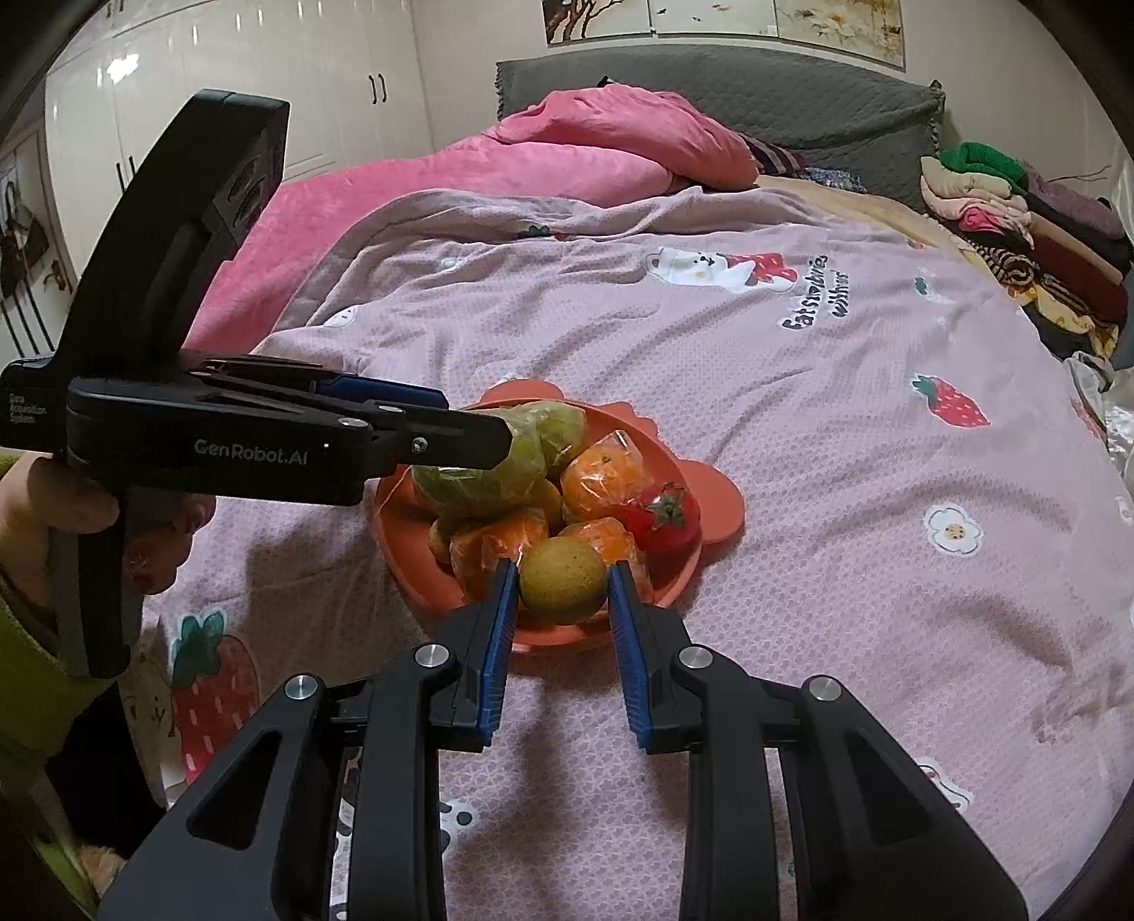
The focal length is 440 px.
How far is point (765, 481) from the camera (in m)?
0.19
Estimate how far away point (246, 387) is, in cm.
8.9
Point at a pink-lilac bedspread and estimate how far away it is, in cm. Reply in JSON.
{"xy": [815, 425], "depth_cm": 21.1}
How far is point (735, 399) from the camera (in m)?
0.24
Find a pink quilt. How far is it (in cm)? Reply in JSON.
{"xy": [602, 142], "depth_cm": 68.1}
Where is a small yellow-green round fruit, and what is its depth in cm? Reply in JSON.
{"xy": [563, 581], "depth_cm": 11.2}
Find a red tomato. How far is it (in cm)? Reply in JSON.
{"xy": [663, 517], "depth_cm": 15.3}
